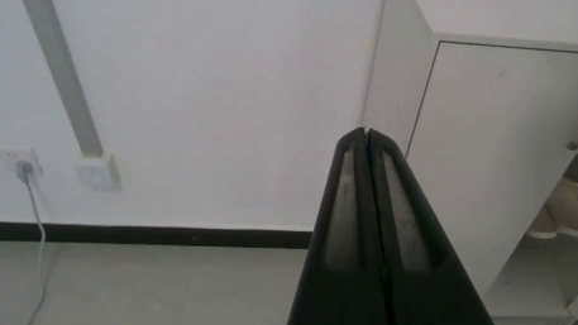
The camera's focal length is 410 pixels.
The estimated depth of point (33, 273) from the camera is 109 centimeters.
Of the pair point (257, 62) and point (10, 151), the one farther out is point (10, 151).
By my estimate, point (511, 53) is 45 centimeters from the camera.
Point (167, 258) appears at a camera distance of 112 centimeters.
The direct distance between point (10, 151) and point (120, 94) works out to 31 centimeters.
In this image, the depth of point (120, 94) is roughly 84 centimeters.
